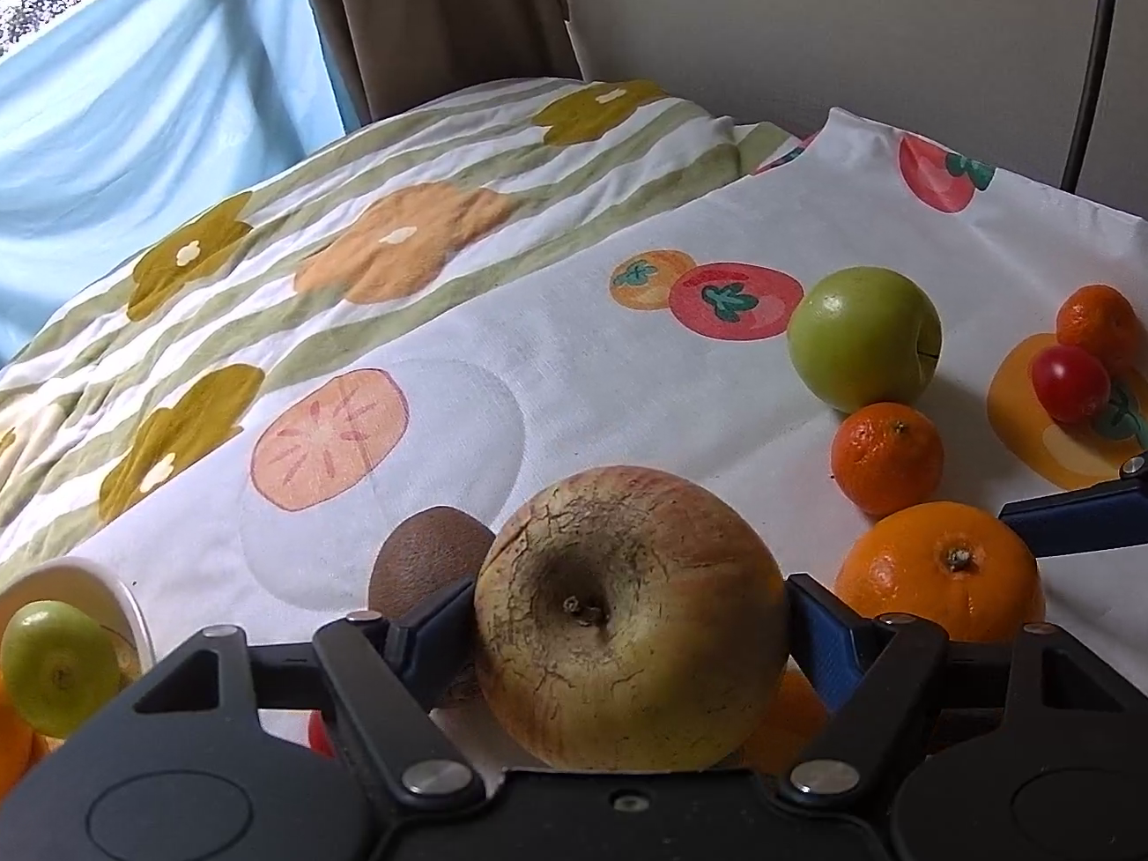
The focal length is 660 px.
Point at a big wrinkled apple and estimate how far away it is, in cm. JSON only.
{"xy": [632, 615], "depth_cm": 12.0}
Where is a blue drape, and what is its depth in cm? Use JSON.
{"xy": [114, 120], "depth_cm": 94.8}
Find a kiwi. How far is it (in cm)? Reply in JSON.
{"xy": [425, 556], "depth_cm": 17.8}
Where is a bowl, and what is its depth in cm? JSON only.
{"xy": [128, 609], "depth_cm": 17.7}
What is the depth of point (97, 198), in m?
1.01
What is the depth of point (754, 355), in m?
0.26
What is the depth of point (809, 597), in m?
0.12
